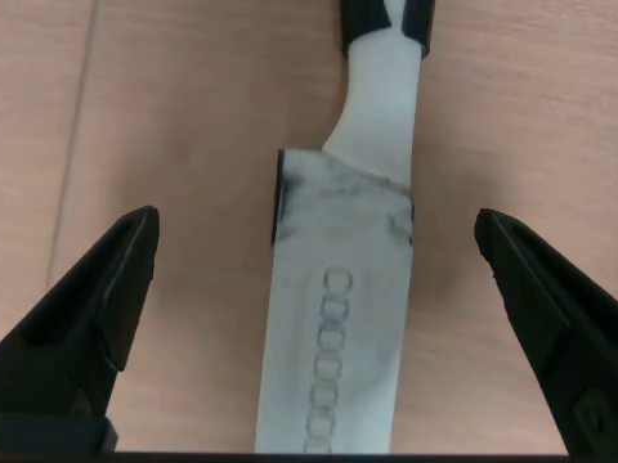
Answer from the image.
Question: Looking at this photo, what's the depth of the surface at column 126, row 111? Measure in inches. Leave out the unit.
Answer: 5.9

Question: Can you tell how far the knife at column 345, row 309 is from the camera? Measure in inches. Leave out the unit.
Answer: 5.4

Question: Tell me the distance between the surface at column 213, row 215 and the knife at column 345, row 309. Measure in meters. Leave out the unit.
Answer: 0.057

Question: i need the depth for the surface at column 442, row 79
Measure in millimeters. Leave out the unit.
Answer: 160

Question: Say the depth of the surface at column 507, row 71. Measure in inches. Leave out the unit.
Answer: 6.4

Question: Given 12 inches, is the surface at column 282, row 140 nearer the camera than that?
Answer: Yes

